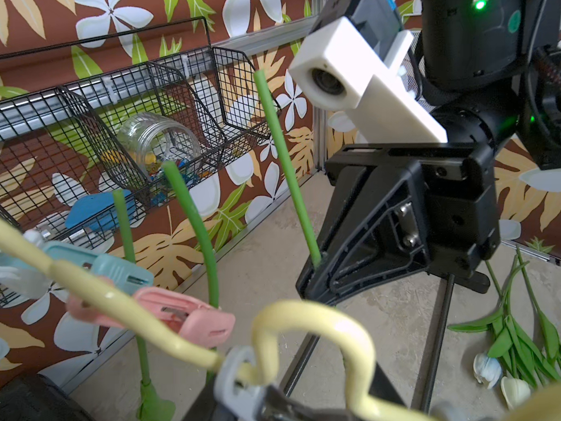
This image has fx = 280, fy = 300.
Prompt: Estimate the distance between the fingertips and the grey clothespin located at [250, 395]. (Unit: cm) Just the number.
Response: 2.4

